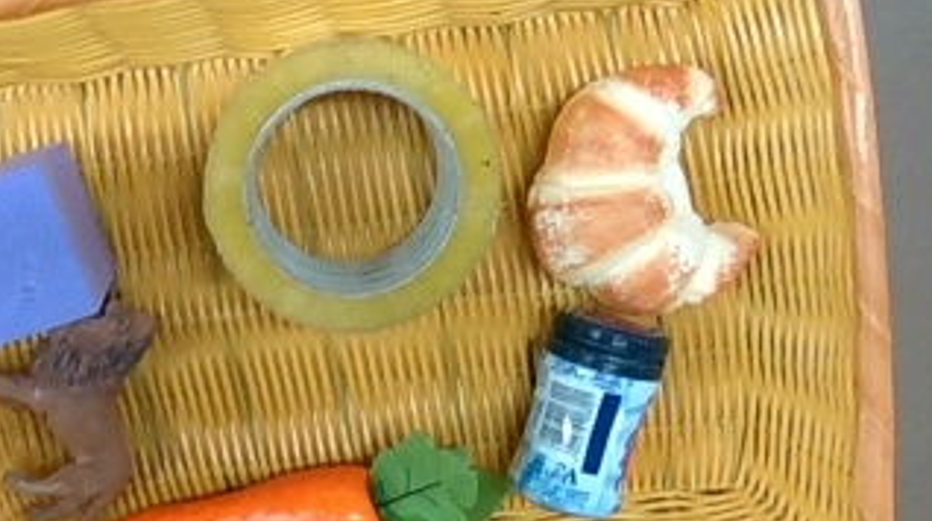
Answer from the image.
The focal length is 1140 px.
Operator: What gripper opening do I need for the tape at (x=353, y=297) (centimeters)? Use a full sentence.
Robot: To fit around the tape at (x=353, y=297), the fingers should spread 11.0 centimeters.
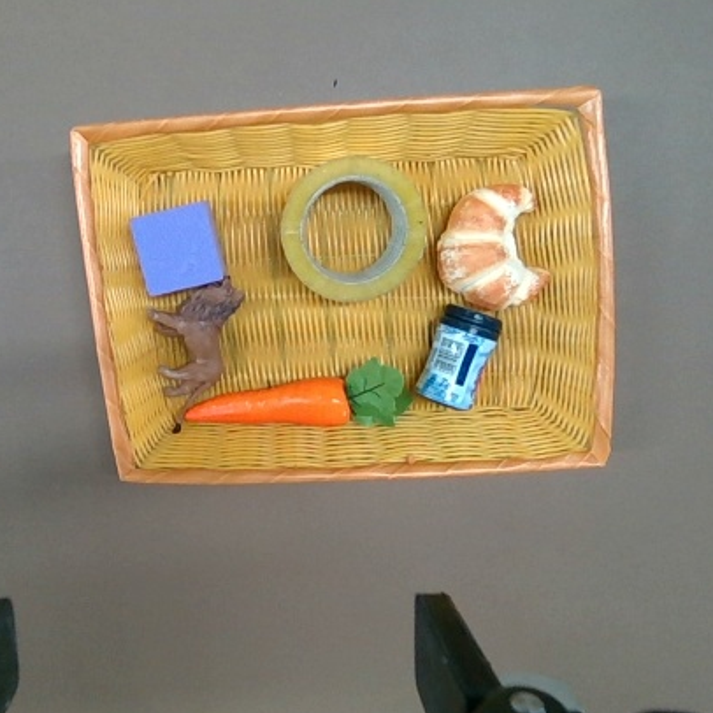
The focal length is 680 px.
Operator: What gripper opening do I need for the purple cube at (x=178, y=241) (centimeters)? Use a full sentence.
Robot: To fit around the purple cube at (x=178, y=241), the fingers should spread 6.3 centimeters.
